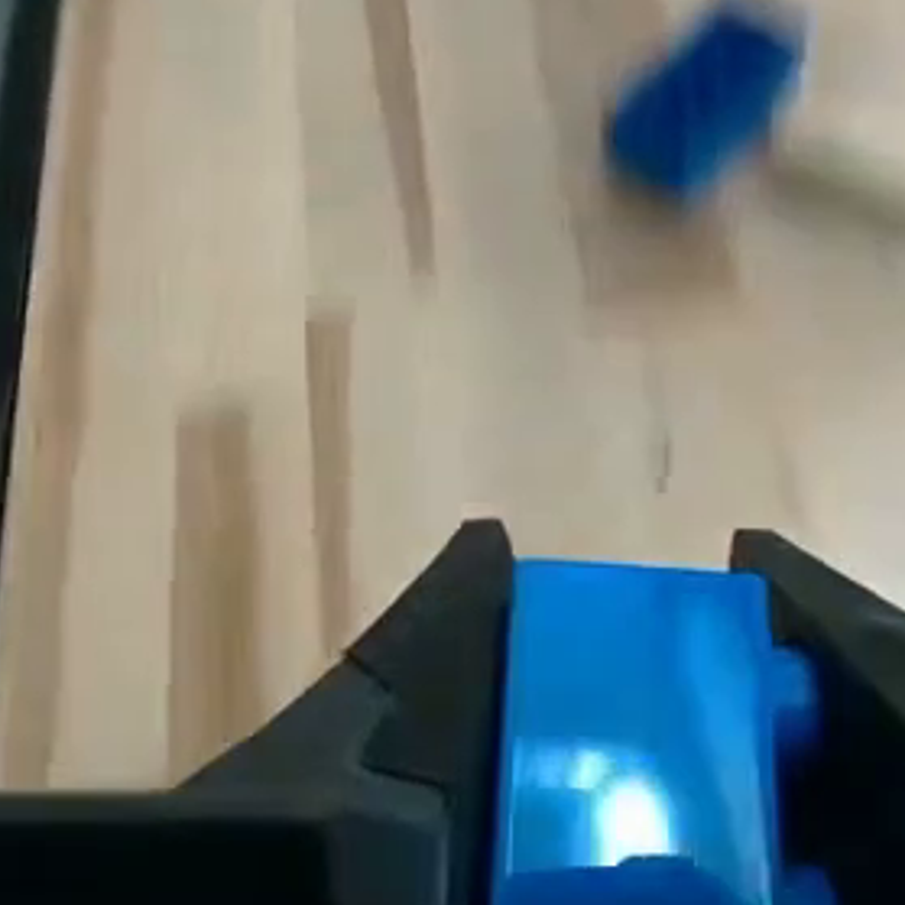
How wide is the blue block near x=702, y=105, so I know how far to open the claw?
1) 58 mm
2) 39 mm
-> 2
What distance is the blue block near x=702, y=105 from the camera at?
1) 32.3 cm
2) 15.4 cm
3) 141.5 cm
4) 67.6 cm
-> 1
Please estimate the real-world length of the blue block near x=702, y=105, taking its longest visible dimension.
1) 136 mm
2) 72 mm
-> 2
